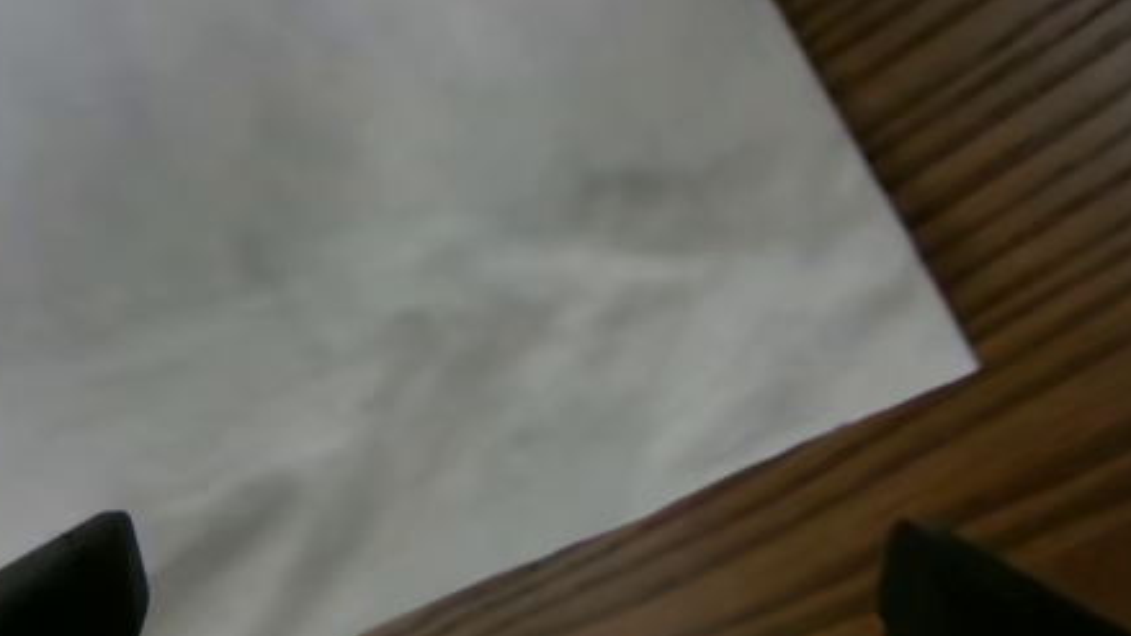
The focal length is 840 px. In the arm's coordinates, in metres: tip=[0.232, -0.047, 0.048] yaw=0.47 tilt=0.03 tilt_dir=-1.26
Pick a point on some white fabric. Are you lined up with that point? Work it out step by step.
White fabric: pixel (307, 217)
Spot straight below the gripper: (533, 291)
Error right in the image ≈ -0.039 m
Error up in the image ≈ 0.014 m
Image right, in the arm's axes = (cos(yaw), sin(yaw)) = (cos(0.47), sin(0.47)) = (0.892, 0.453)
Image up, in the arm's axes = (-sin(yaw), cos(yaw)) = (-0.453, 0.892)
Move = error right * image right + error up * image up = -0.039 * (0.892, 0.453) + 0.014 * (-0.453, 0.892) = (-0.041, -0.005) m
New position = tip + move = (0.232, -0.047) + (-0.041, -0.005) = (0.191, -0.052) m
Distance to move = sqrt((-0.041)^2 + (-0.005)^2) = 0.041 m
Lined up (within 0.02 m)? 0.041 >= 0.02, so no
